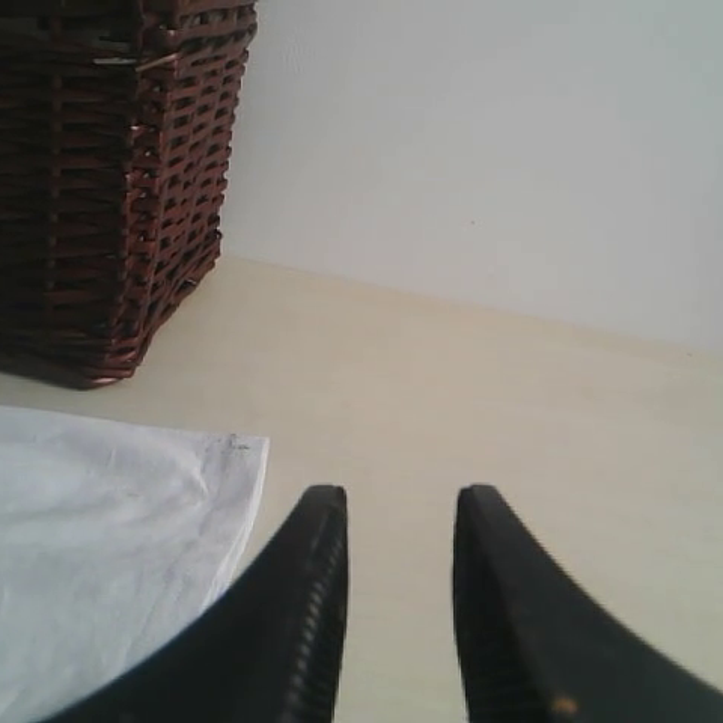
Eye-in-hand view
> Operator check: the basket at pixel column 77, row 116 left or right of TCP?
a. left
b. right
a
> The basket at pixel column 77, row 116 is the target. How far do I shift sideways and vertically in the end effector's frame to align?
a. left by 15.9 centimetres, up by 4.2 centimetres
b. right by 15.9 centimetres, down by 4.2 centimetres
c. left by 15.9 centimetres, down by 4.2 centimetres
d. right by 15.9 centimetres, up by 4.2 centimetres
a
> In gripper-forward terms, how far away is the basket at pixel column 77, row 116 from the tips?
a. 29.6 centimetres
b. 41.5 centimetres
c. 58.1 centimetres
a
